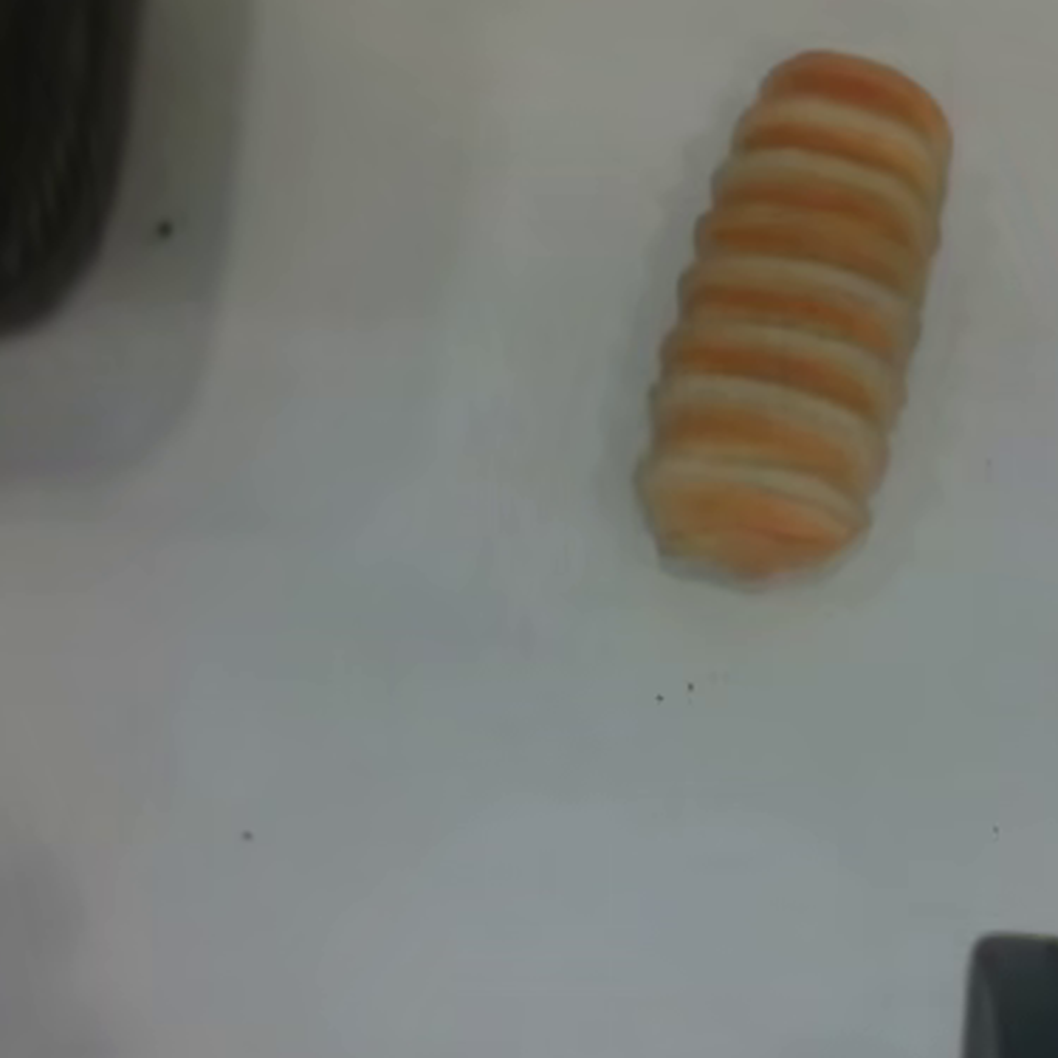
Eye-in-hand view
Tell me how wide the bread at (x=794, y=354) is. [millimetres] 63 mm
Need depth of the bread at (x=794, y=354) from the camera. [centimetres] 42.9 cm
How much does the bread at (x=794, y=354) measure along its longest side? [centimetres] 14.2 cm
